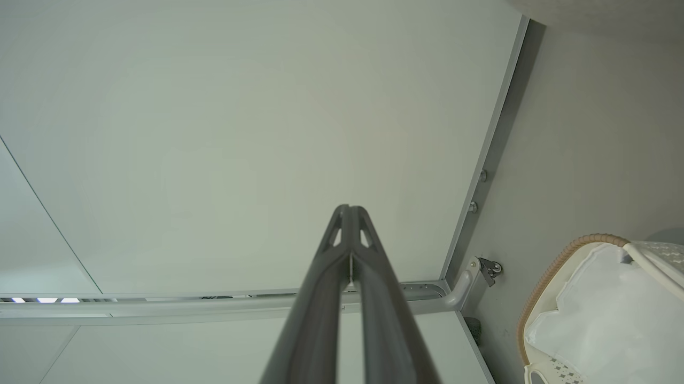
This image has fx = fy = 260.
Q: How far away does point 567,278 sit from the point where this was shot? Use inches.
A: 15.3
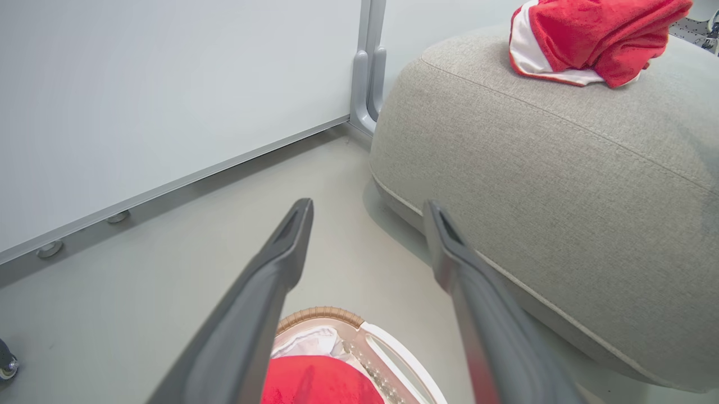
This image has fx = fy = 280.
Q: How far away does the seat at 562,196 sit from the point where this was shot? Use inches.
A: 11.7
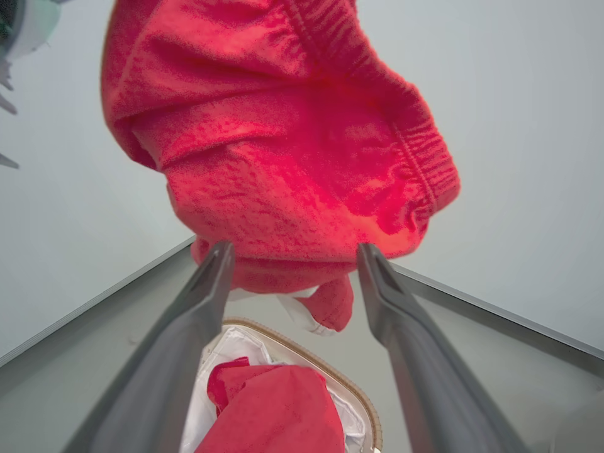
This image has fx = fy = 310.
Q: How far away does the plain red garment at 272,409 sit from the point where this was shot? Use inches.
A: 14.7
